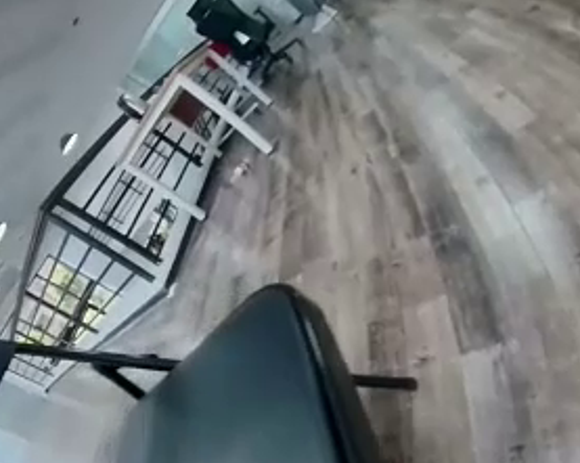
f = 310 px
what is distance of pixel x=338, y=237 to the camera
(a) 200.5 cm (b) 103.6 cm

b

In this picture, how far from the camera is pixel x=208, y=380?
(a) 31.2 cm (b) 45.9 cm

a

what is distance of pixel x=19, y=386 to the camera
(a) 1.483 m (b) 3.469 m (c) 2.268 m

b

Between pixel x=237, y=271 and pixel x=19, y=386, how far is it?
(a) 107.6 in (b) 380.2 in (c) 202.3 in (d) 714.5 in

c

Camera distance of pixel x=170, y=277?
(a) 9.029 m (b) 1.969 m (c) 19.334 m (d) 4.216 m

b

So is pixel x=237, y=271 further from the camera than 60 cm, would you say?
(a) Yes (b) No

a

